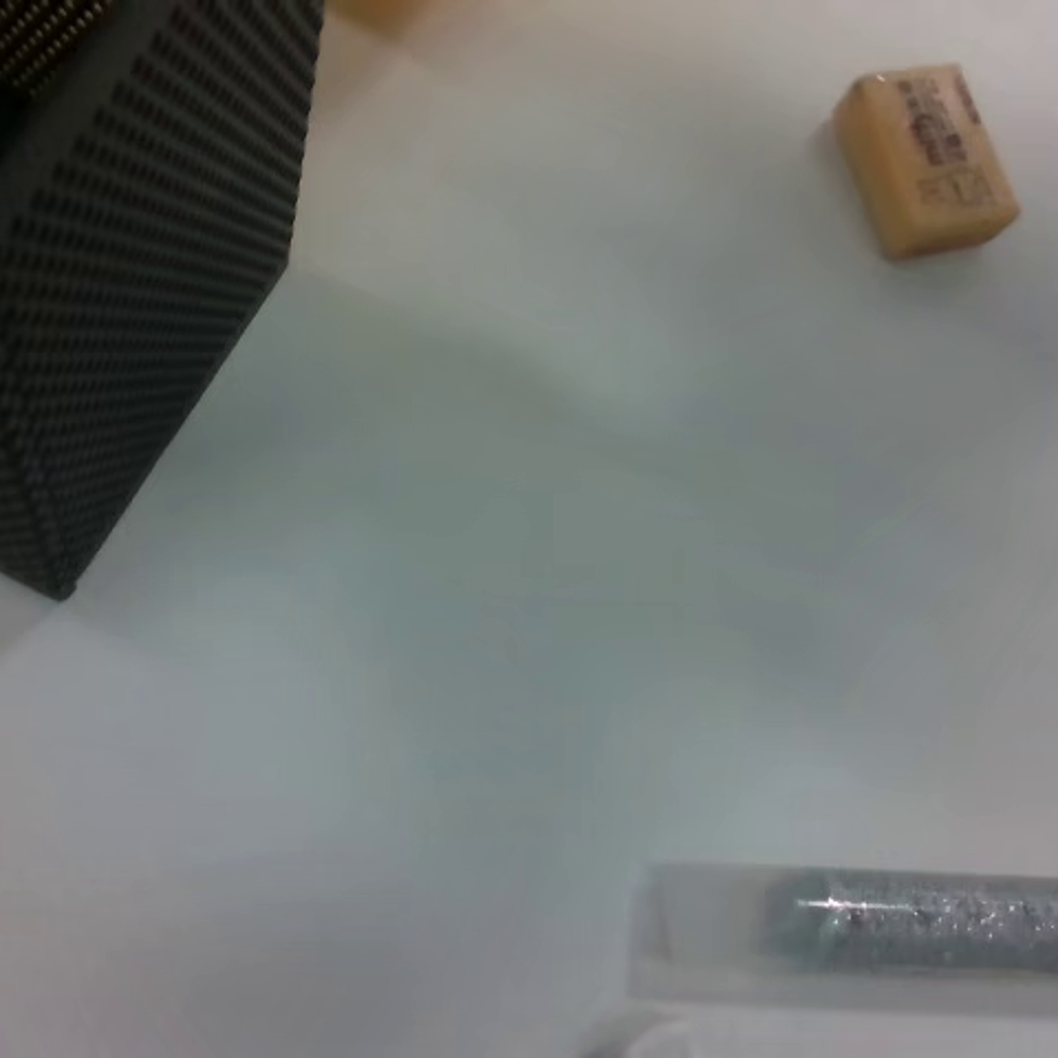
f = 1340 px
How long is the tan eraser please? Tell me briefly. Lengthwise, the tan eraser comes in at around 3.5 centimeters.
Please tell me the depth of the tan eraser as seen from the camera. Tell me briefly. Seen from the camera, the tan eraser lies at a depth of 24.3 centimeters.
